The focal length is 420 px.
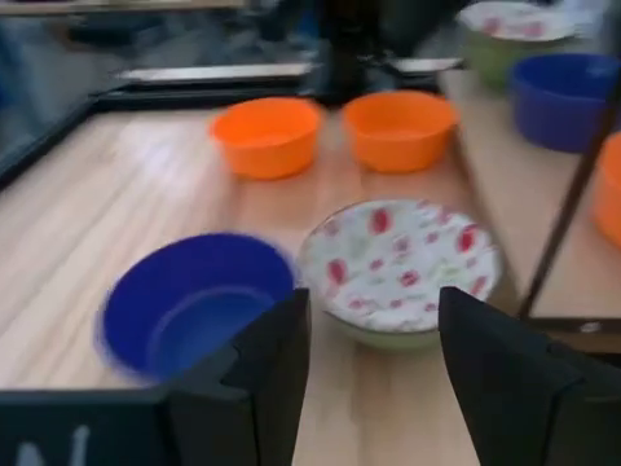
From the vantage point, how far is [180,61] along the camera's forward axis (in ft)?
8.971

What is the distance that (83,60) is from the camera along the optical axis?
2834 millimetres

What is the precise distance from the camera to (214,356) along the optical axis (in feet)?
0.228

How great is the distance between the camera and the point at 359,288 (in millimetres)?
296

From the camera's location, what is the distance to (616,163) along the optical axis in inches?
10.73

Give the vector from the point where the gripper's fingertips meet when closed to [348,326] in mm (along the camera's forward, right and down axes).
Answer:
(122, 4, 32)

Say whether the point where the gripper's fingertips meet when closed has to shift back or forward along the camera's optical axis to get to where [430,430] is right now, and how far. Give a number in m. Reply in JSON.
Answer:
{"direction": "forward", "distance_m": 0.117}

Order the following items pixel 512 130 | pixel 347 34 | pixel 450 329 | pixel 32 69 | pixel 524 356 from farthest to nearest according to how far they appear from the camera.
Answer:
pixel 32 69 → pixel 347 34 → pixel 512 130 → pixel 450 329 → pixel 524 356

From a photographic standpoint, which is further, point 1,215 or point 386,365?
point 1,215

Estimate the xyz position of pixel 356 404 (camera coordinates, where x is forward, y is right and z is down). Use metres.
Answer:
(0.241, 0.027, 0.100)

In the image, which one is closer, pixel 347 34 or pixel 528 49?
pixel 528 49

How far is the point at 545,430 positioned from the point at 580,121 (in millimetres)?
342

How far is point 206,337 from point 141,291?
2.06 inches

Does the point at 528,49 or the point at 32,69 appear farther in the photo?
the point at 32,69

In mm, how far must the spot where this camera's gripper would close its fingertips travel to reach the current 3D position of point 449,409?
161

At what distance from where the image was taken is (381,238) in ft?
1.009

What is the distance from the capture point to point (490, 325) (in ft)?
0.261

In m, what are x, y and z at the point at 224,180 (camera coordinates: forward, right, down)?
(0.450, -0.090, -0.055)

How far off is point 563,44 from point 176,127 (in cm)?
46.7

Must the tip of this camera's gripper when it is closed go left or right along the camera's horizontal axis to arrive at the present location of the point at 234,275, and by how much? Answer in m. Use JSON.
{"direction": "left", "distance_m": 0.073}

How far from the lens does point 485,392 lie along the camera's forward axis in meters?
0.078

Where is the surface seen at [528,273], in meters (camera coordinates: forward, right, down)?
(0.246, 0.133, 0.025)

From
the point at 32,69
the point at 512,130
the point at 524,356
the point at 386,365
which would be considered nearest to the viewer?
the point at 524,356

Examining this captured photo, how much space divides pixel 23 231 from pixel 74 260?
0.084 m

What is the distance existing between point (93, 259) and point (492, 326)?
0.363 metres

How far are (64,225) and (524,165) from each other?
1.387 feet

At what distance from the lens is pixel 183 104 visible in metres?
0.612
